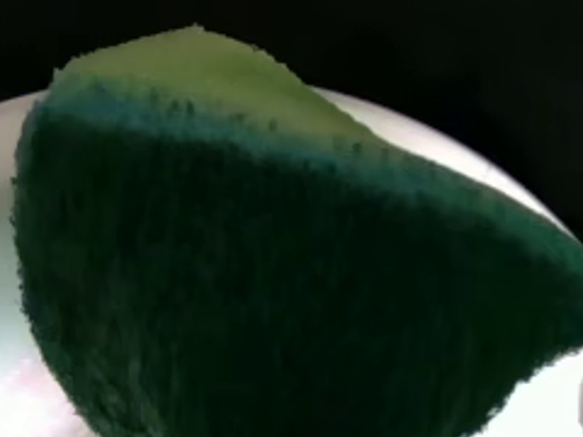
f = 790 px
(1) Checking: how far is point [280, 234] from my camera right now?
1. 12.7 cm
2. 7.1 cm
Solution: 2.
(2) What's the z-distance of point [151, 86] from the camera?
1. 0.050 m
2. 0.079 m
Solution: 2.
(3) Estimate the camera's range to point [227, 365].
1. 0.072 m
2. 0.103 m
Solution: 1.
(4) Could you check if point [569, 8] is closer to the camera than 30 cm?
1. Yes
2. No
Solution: 1.
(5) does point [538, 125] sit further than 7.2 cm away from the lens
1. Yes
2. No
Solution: 1.
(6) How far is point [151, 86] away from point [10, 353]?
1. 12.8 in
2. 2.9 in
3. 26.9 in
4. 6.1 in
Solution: 2.
